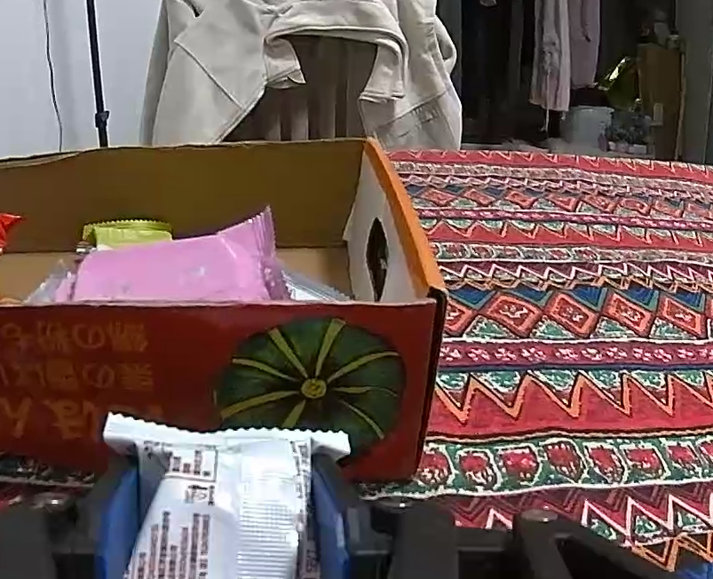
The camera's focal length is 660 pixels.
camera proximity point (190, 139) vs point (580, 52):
Point (190, 139).
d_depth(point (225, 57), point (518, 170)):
47.7 cm.
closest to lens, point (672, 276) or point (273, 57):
Point (672, 276).
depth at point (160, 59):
112.3 cm.
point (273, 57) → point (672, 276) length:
89.4 cm.
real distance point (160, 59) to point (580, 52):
247.7 cm.
